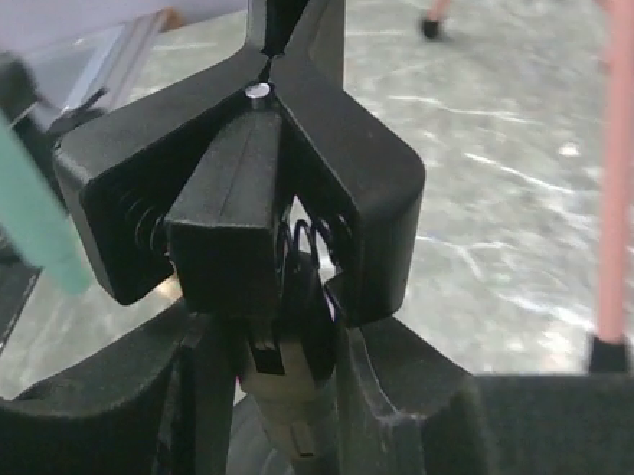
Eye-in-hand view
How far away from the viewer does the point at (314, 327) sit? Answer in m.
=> 0.112 m
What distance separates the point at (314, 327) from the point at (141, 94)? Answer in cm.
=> 62.4 cm
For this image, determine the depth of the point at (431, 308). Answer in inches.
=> 15.0 in
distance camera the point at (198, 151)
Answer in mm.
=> 94 mm
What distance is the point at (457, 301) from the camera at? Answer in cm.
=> 37.8 cm
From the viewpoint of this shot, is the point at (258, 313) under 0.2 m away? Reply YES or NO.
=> YES
